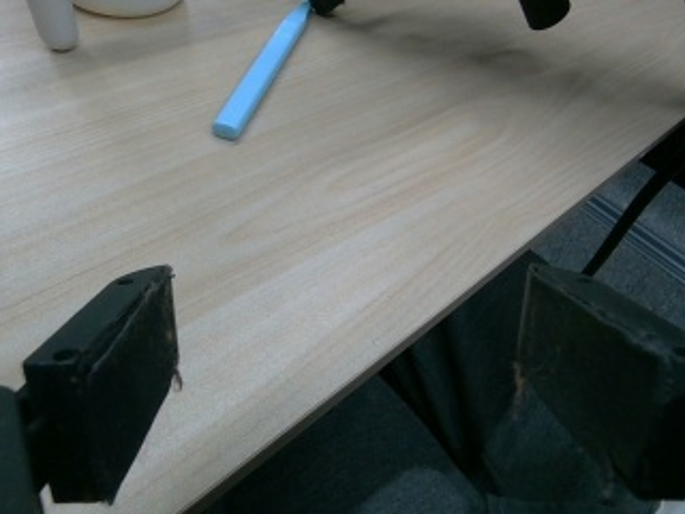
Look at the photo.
Out of the surface at column 677, row 206 and the surface at column 587, row 354, closest to the camera is the surface at column 587, row 354.
In camera coordinates, the surface at column 13, row 174 has a depth of 164 millimeters.
The scene depth at the surface at column 31, row 307 is 135 millimeters.
The Euclidean distance from the surface at column 630, row 135 to the surface at column 354, row 487 measures 245 millimeters.
Out of the surface at column 354, row 487 and the surface at column 266, row 326, the one further from the camera is the surface at column 354, row 487.
Along the camera's viewing axis, the surface at column 630, row 135 is 276 millimeters out.
Going straight from the surface at column 587, row 354 to the surface at column 677, row 206 covers 1174 millimeters.
